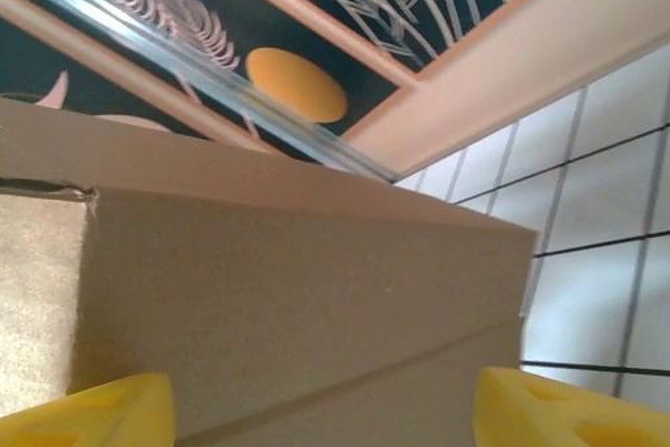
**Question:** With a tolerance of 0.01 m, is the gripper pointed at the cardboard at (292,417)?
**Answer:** no

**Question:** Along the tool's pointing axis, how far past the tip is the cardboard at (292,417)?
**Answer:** 2.6 cm

